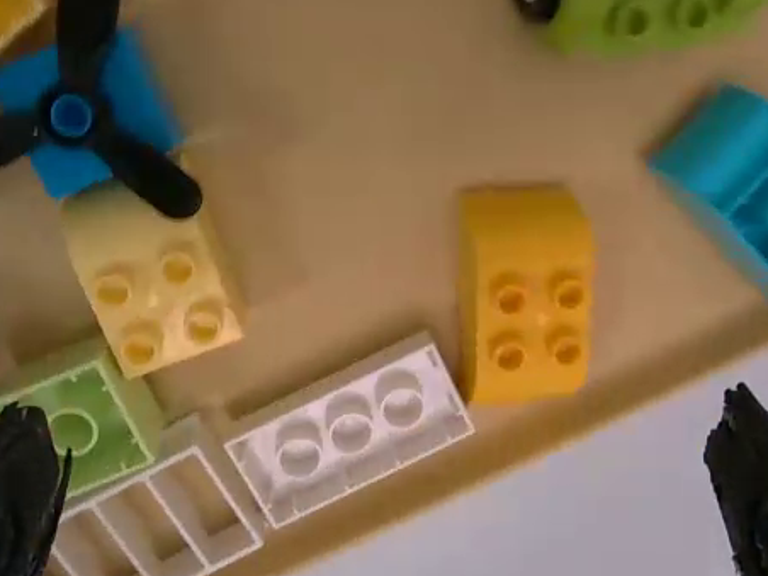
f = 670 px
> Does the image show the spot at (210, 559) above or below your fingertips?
below
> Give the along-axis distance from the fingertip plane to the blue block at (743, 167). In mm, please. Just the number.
95
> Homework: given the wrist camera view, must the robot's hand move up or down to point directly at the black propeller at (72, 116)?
up
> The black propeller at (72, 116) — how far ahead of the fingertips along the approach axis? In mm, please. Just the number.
75
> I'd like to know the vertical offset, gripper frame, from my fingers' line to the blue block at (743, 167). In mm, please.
3 up
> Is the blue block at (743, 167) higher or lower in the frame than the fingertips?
higher
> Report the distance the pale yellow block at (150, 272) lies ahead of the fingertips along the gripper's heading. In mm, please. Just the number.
71
